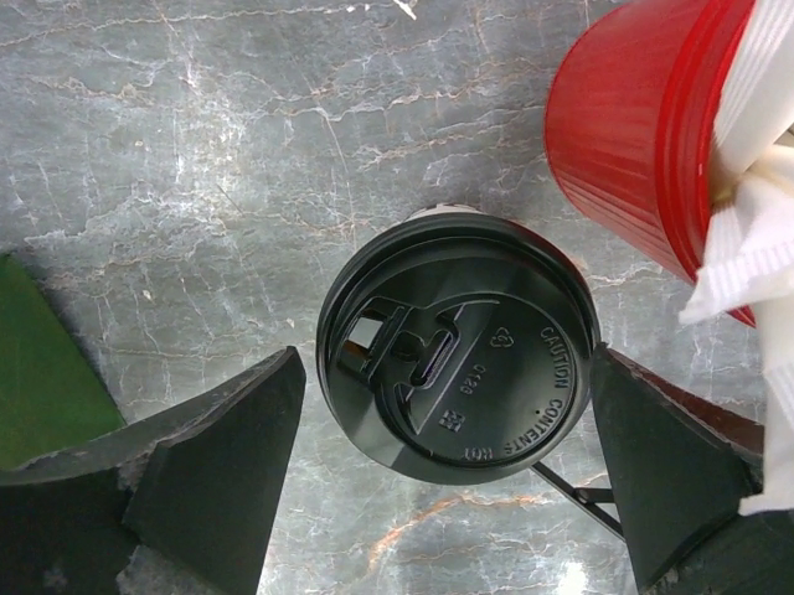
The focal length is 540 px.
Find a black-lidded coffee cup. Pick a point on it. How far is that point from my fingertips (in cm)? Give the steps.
Where the fingertips would meet: pixel (445, 359), depth ≈ 15.0 cm
Black-lidded coffee cup: pixel (459, 337), depth ≈ 15.4 cm
Ahead = object depth − fingertip depth = 15.4 − 15.0 = 0.4 cm
Right of the fingertips ≈ 0.4 cm
Down from the fingertips ≈ -0.6 cm
Total distance = √(ahead² + right² + down²) = √(0.4² + 0.4² + (-0.6)²) = 0.8 cm
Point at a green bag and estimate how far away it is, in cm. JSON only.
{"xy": [21, 403], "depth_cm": 22.7}
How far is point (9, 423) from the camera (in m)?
0.217
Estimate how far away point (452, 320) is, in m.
0.152
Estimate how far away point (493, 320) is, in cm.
15.3
